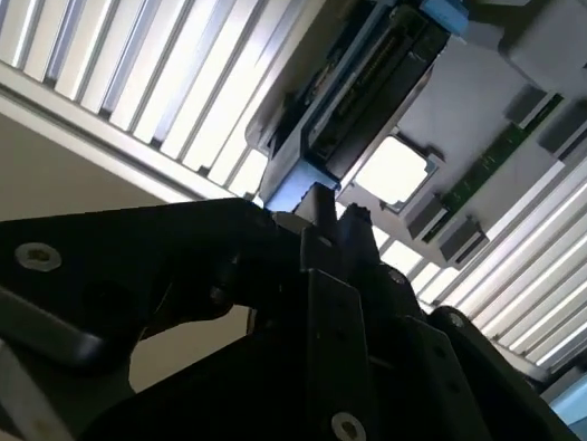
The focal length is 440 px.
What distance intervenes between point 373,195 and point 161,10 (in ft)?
0.646

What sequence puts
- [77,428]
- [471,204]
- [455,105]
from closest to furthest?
[77,428] → [455,105] → [471,204]

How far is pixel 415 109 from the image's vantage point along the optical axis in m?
0.313

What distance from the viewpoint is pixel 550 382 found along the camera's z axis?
0.446m

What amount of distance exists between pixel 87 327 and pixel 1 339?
0.013m

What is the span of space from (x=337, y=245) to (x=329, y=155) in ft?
0.205

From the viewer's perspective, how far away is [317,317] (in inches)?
3.31

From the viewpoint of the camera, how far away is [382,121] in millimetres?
168

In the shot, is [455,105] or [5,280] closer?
[5,280]

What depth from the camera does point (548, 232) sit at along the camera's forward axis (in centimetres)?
35.9

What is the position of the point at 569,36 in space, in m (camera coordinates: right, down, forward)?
(0.103, -0.069, 0.160)

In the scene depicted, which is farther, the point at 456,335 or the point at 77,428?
the point at 456,335

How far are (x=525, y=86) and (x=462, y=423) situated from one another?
290 mm

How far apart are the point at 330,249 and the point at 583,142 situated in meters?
0.267

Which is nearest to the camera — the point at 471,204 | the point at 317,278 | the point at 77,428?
the point at 77,428

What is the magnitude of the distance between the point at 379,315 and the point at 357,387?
35mm

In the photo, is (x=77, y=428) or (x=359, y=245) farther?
(x=359, y=245)

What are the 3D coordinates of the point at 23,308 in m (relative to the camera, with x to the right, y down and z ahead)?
(-0.039, 0.013, 0.065)

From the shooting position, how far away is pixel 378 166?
0.323 m

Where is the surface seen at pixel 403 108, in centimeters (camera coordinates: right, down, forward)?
(4.2, -4.3, 16.9)

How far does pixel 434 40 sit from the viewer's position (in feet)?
0.504

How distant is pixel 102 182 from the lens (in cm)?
36.9

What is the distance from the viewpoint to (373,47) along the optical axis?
164 millimetres
